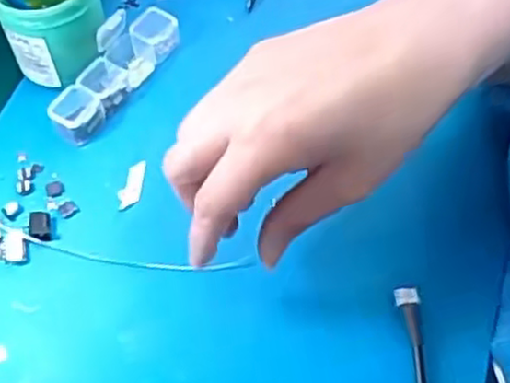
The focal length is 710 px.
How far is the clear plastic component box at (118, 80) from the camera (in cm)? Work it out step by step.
Opposite edges: (166, 11), (56, 128)
Real span: about 9.5 cm
Span in pixels = sqrt((166 - 56)^2 + (128 - 11)^2) = 161 px
Depth = focal length * real span / span in pixels = 710 * 9.5 / 161 = 41.9 cm
